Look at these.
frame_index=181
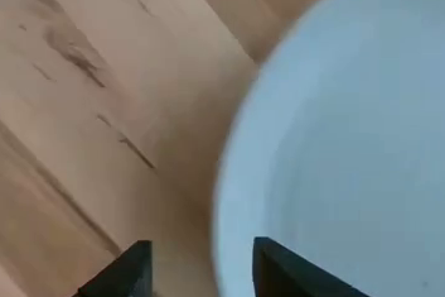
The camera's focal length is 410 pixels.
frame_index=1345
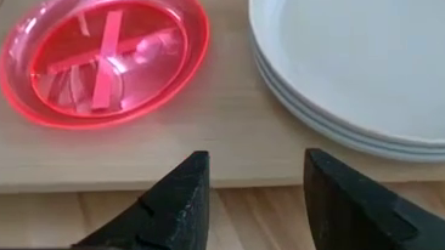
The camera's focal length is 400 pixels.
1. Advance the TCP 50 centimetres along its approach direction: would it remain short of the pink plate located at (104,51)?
No.
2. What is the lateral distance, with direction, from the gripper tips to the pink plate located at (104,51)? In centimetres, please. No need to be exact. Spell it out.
Ten centimetres to the left.
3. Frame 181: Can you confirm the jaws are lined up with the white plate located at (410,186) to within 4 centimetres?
No.
